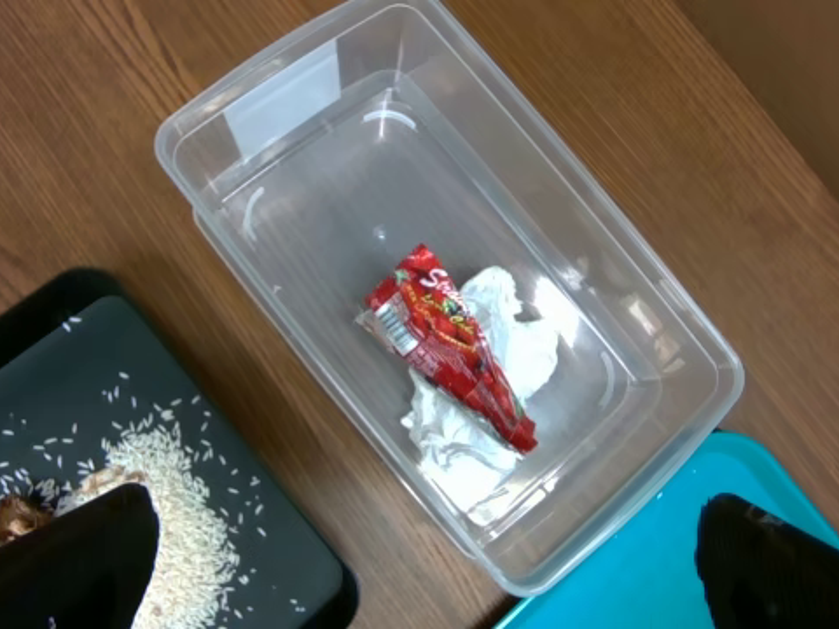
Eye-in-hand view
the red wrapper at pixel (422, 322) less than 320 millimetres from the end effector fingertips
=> Yes.
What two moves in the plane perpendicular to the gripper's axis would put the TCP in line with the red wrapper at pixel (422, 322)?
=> 4 millimetres to the left, 80 millimetres down.
